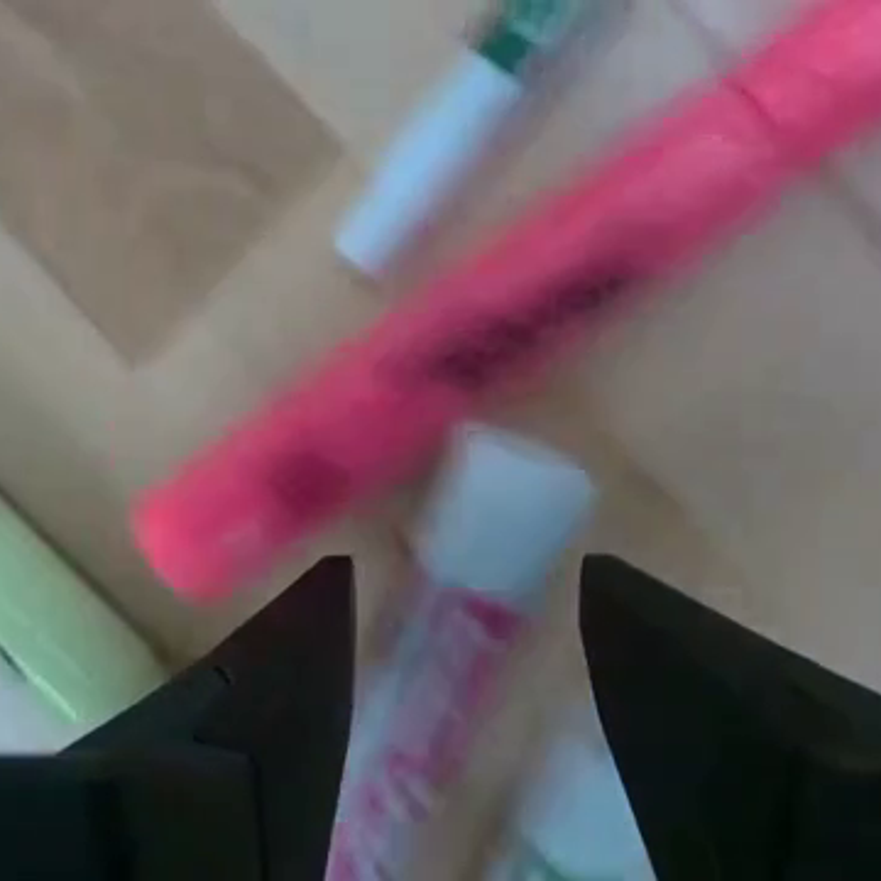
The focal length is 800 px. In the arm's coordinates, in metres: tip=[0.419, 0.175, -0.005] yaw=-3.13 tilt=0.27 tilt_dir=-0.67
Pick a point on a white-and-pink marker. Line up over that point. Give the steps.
White-and-pink marker: pixel (451, 625)
Where the gripper would land: (466, 578)
Error right in the image ≈ -0.001 m
Error up in the image ≈ -0.003 m
Image right, in the arm's axes = (cos(yaw), sin(yaw)) = (cos(-3.13), sin(-3.13)) = (-1.000, -0.012)
Image up, in the arm's axes = (-sin(yaw), cos(yaw)) = (0.012, -1.000)
Move = error right × image right + error up × image up = -0.001 × (-1.000, -0.012) + (-0.003) × (0.012, -1.000) = (0.001, 0.003) m
New position = tip + move = (0.419, 0.175) + (0.001, 0.003) = (0.420, 0.178) m
Length of the move = √(0.001² + 0.003²) = 0.003 m
Lined up to begin with (within 0.02 m)? 0.003 < 0.02, so yes
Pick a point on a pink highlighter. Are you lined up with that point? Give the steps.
Pink highlighter: pixel (559, 282)
Where the gripper would land: (466, 578)
Error right in the image ≈ 0.010 m
Error up in the image ≈ 0.040 m
Image right, in the arm's axes = (cos(yaw), sin(yaw)) = (cos(-3.13), sin(-3.13)) = (-1.000, -0.012)
Image up, in the arm's axes = (-sin(yaw), cos(yaw)) = (0.012, -1.000)
Move = error right × image right + error up × image up = 0.010 × (-1.000, -0.012) + 0.040 × (0.012, -1.000) = (-0.010, -0.040) m
New position = tip + move = (0.419, 0.175) + (-0.010, -0.040) = (0.409, 0.135) m
Length of the move = √((-0.010)² + (-0.040)²) = 0.041 m
Lined up (within 0.02 m)? 0.041 ≥ 0.02, so no
